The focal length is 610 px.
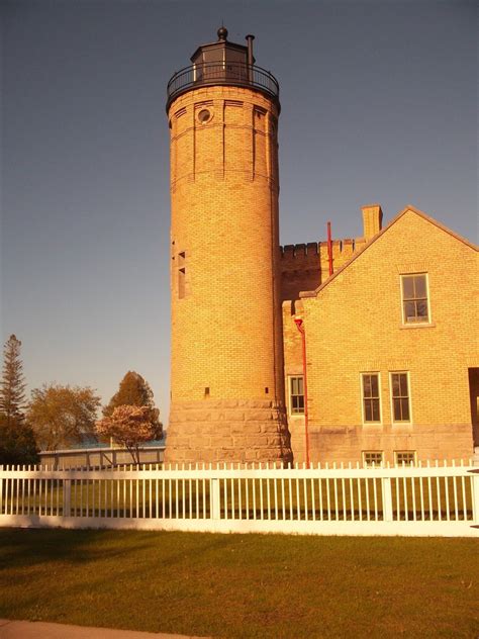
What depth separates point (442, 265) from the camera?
72.9 feet

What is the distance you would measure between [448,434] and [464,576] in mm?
14143

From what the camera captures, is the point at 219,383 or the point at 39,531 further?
the point at 219,383

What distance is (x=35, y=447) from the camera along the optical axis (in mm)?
21531

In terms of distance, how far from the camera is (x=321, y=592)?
6.94m

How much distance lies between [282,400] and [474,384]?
804 centimetres

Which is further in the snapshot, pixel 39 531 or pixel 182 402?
pixel 182 402

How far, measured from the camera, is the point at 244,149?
23672mm

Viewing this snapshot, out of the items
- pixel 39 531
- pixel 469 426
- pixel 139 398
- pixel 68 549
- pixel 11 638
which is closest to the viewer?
pixel 11 638

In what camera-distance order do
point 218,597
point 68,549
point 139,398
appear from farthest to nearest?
1. point 139,398
2. point 68,549
3. point 218,597

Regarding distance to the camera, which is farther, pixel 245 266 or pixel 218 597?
pixel 245 266

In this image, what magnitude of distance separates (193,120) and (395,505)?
55.5ft

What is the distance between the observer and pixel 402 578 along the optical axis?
750 cm

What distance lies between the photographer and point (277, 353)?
23219 millimetres

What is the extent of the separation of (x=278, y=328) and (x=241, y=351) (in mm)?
2174

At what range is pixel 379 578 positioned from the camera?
24.6 feet

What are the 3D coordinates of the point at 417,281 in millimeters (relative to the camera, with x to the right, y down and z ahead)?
(6553, -1392, 22531)

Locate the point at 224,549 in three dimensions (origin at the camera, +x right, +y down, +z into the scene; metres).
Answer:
(-0.23, 3.58, 9.55)

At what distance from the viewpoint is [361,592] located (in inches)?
272

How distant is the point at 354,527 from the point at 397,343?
12.6 meters

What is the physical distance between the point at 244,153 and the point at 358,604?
64.3ft

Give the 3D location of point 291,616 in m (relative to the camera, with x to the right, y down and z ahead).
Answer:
(0.53, 3.02, 6.23)

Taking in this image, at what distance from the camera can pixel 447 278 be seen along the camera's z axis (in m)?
22.1
